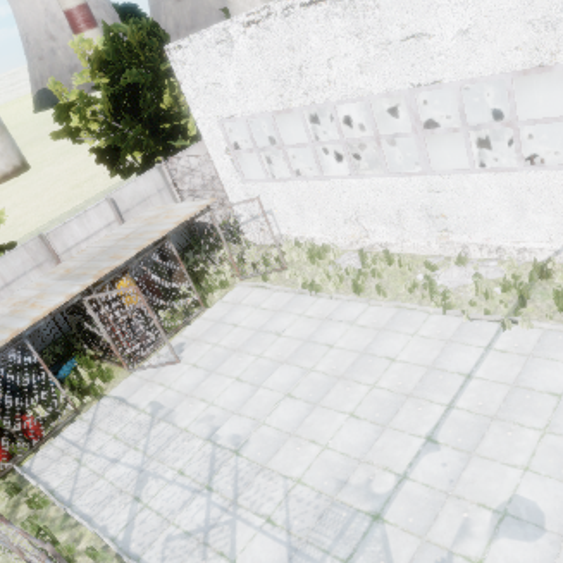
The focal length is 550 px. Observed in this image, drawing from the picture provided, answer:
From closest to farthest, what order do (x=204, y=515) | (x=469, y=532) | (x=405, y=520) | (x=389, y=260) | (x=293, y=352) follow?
(x=469, y=532)
(x=405, y=520)
(x=204, y=515)
(x=293, y=352)
(x=389, y=260)

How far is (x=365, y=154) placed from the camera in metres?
23.3

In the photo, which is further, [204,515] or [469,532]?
[204,515]

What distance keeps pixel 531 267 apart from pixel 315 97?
26.3 ft

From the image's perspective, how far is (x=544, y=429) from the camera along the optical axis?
10.2 m

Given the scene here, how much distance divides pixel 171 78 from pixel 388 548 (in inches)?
845

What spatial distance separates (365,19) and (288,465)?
1119 cm

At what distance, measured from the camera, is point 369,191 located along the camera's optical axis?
17.5 m

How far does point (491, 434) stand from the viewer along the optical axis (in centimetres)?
1058

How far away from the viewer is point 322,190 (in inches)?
739

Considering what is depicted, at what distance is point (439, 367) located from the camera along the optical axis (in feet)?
41.8

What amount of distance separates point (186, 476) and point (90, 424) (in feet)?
15.1

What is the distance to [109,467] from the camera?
13968 millimetres

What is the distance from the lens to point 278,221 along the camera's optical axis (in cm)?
2127

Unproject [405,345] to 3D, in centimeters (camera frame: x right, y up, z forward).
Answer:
(321, -164, 1390)

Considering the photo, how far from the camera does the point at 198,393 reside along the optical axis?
50.3 feet

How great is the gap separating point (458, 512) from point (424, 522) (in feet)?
2.07

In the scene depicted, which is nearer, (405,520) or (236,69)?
(405,520)

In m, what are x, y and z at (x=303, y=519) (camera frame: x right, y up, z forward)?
(0.46, -4.60, 10.50)

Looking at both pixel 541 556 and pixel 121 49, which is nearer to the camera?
pixel 541 556

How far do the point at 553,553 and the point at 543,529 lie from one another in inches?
16.5

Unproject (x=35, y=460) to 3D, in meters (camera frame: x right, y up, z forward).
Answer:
(-6.71, -4.93, 15.37)

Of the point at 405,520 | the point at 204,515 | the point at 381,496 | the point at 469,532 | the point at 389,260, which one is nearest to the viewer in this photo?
the point at 469,532
